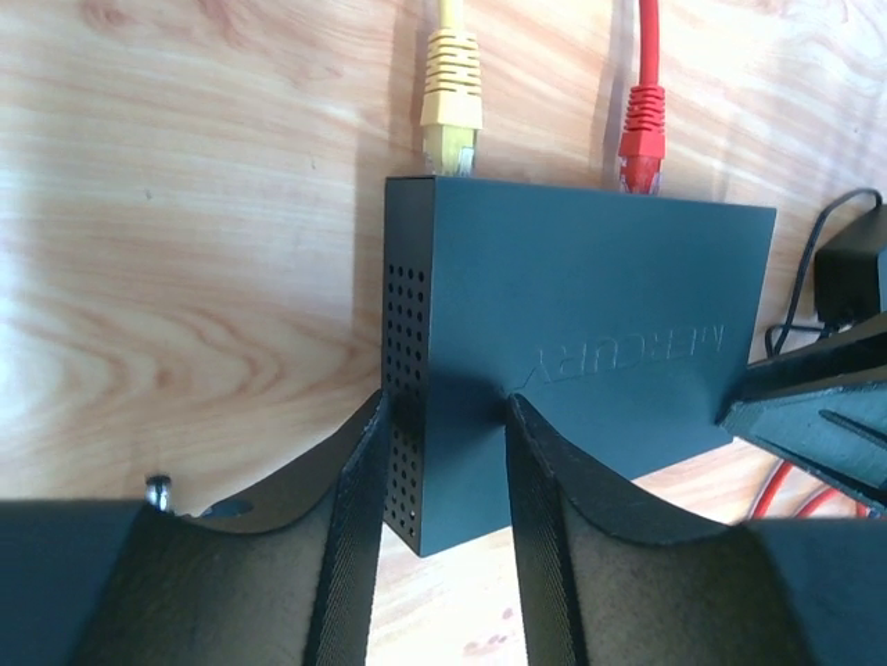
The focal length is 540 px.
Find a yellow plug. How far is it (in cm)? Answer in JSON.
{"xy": [451, 104], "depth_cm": 13.2}
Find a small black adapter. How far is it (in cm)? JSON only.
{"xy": [851, 262], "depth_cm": 27.7}
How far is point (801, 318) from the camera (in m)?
0.296
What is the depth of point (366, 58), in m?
0.132
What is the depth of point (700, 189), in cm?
22.1
